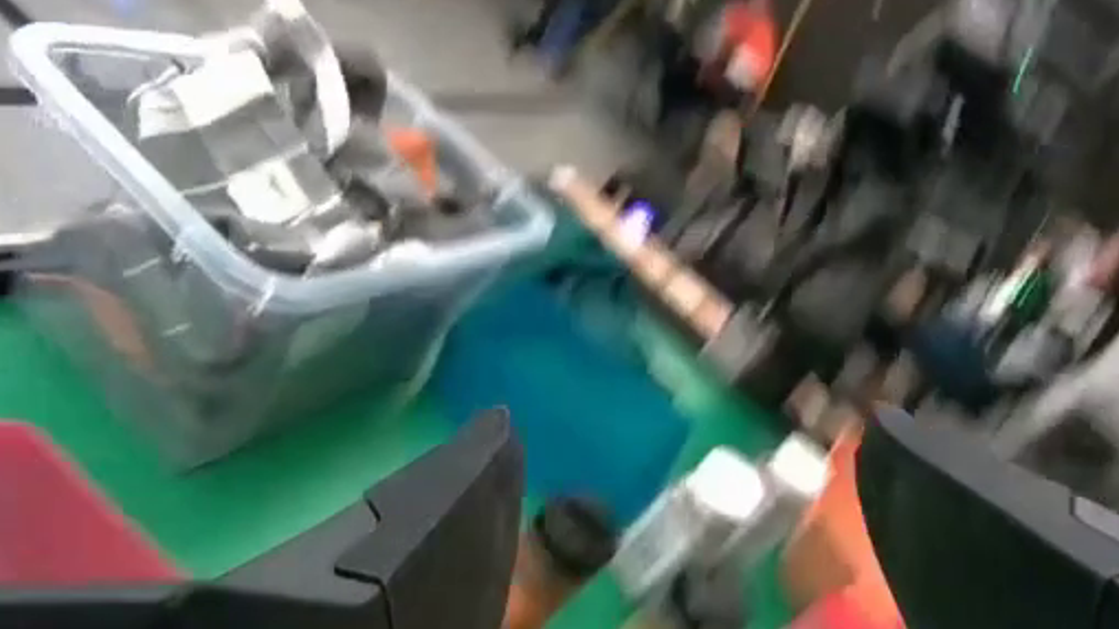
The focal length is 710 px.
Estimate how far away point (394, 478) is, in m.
0.08
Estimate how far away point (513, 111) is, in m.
3.82
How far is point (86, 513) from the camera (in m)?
0.27
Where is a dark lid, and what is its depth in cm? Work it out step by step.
Location: (574, 531)
Edges: (551, 500), (601, 566)
Size in the image = sqrt((601 - 551)**2 + (566 - 500)**2) = 83 px
True size ~ 4.1 cm
Depth = focal length * true size / size in the image = 710 * 4.1 / 83 = 35.1 cm
